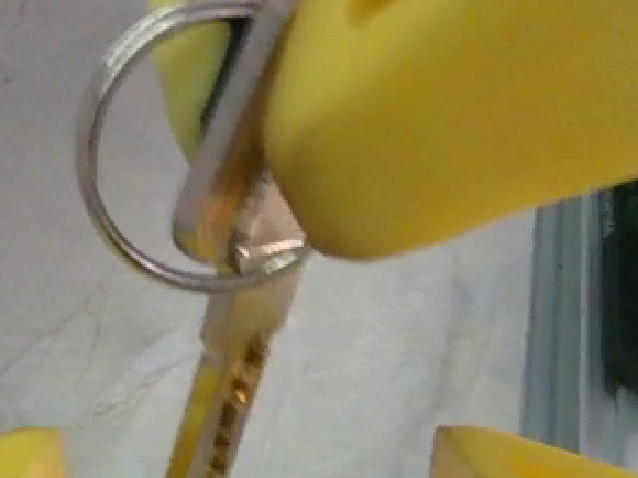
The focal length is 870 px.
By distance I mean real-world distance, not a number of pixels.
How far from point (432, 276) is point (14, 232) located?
6.60 inches

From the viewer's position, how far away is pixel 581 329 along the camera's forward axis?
377 mm

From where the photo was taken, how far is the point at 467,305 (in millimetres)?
360

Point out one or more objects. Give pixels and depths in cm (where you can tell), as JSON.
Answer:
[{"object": "steel ring", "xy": [126, 146]}, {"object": "brass key", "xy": [218, 410], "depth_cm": 7.7}]

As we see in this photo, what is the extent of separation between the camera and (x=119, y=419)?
0.862 feet

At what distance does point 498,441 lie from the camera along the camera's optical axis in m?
0.090

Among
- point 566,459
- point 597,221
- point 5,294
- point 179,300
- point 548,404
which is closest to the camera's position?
point 566,459

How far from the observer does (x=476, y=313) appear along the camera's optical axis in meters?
0.359

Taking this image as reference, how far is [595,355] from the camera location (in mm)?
372

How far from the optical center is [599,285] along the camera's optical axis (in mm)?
394

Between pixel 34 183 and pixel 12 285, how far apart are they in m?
0.041

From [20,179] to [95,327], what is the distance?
6.0cm

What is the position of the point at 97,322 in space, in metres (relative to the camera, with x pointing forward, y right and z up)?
(0.276, -0.071, -0.027)

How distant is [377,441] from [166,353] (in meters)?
0.078

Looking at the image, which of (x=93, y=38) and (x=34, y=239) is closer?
(x=34, y=239)

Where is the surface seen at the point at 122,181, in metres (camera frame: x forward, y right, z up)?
(0.311, -0.072, 0.021)

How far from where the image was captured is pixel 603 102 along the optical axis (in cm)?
6.1

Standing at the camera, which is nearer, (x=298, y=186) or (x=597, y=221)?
(x=298, y=186)
